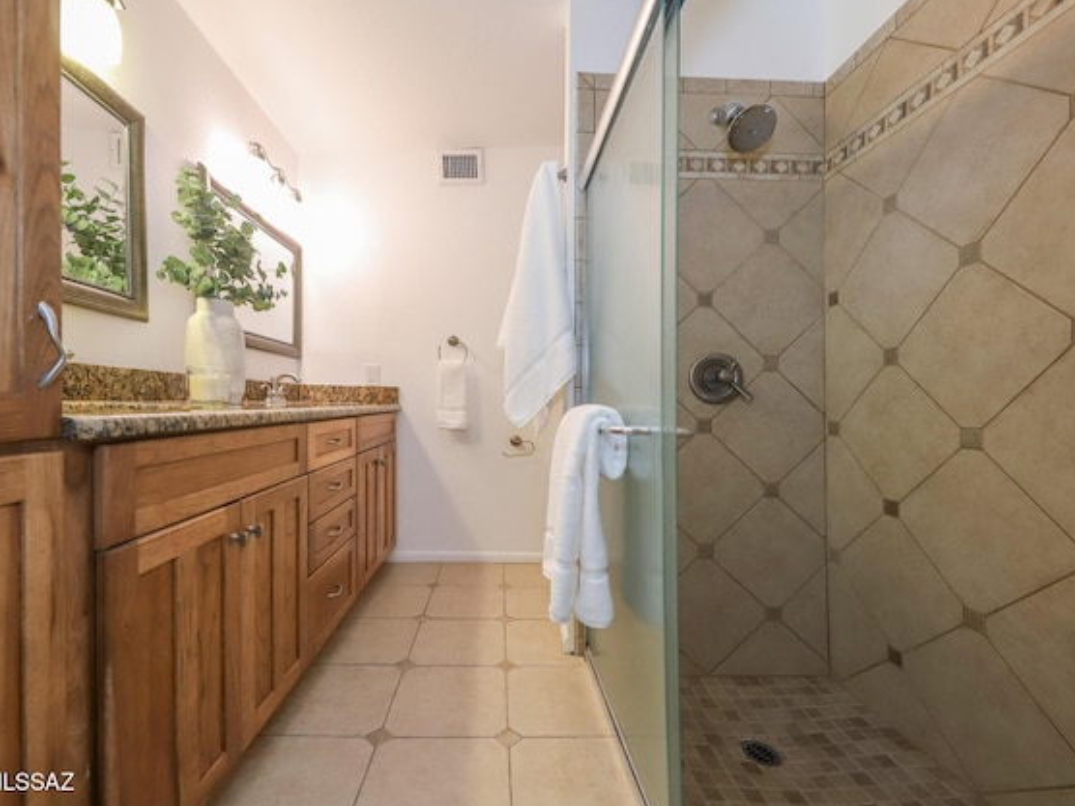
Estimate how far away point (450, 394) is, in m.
2.129
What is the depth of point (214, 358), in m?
1.251
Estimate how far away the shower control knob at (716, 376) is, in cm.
128.9
